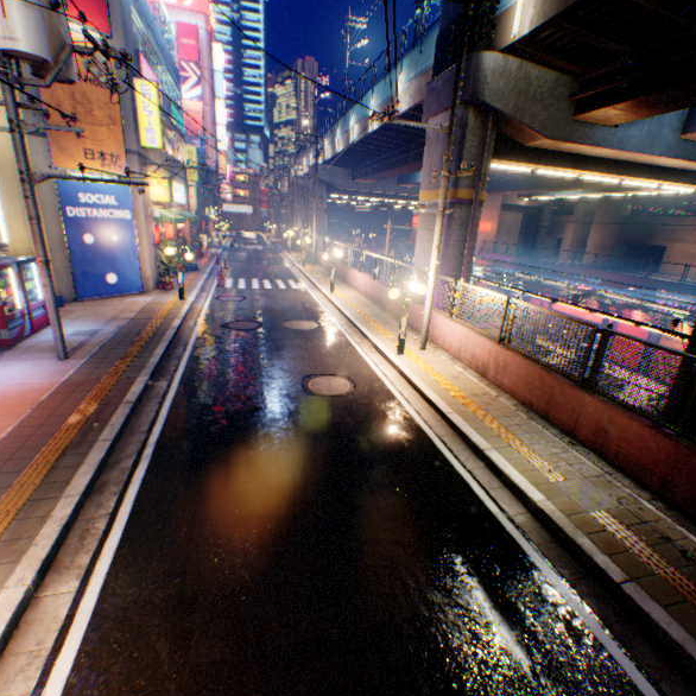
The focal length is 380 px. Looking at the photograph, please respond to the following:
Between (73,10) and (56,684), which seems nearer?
(56,684)

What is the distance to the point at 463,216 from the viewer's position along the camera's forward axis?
14.9 m

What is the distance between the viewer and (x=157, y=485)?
5739 millimetres

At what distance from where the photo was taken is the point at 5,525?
460cm

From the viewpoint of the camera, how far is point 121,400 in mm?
7756

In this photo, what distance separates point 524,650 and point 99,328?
13344mm

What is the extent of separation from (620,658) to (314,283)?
21477mm

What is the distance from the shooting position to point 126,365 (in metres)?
9.50

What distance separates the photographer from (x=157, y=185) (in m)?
20.1

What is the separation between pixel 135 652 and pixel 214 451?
10.7 feet

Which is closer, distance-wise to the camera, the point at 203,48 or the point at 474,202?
the point at 474,202

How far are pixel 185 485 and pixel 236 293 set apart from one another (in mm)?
15191

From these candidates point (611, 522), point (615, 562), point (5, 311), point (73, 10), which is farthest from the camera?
point (73, 10)

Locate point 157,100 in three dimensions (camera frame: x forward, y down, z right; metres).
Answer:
(16.32, -10.29, -7.91)

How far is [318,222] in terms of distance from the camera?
44529mm

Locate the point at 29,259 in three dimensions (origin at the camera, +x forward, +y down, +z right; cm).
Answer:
(1109, -249, -903)

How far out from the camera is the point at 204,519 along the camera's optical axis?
513cm

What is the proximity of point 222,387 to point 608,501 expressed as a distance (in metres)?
7.86

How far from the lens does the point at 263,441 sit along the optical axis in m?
7.01

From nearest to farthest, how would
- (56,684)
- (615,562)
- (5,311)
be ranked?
(56,684) < (615,562) < (5,311)

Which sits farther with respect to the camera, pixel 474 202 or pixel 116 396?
pixel 474 202

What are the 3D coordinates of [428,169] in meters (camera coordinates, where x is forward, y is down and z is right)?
(16.21, -7.55, 3.41)

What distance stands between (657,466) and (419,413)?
13.6 feet
